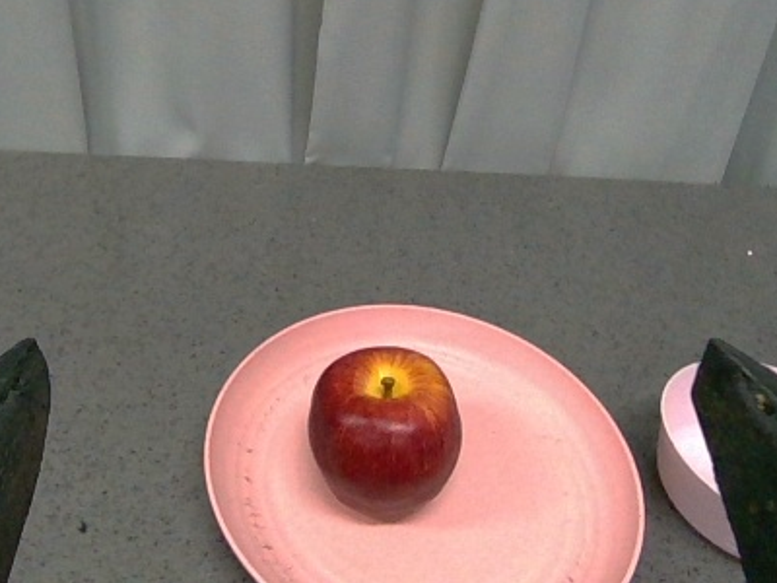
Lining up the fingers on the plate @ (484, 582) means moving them 8.4 centimetres to the right and 27.3 centimetres down.
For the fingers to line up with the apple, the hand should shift 3.4 centimetres to the right.
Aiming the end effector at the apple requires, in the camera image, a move down.
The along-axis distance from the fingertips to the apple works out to 19.2 centimetres.
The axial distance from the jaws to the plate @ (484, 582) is 15.9 centimetres.
